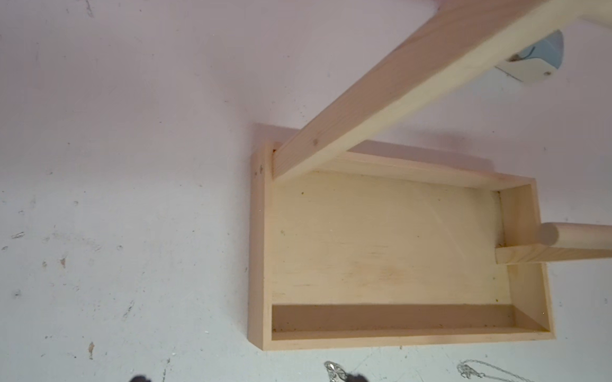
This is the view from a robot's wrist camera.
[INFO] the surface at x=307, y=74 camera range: 36.0 centimeters
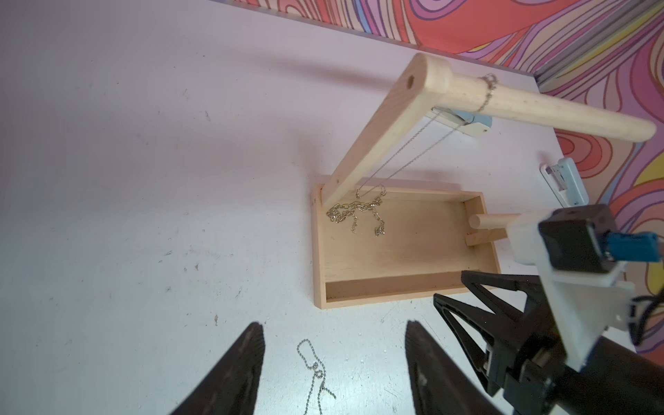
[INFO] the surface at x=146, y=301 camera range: 25.6 centimeters
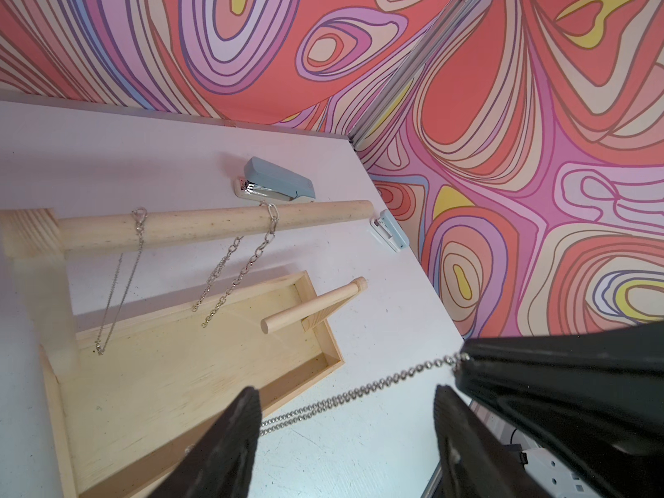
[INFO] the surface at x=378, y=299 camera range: 58.8 centimeters
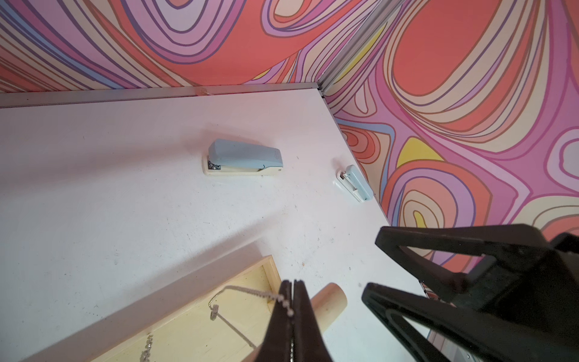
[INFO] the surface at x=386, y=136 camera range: 59.5 centimeters
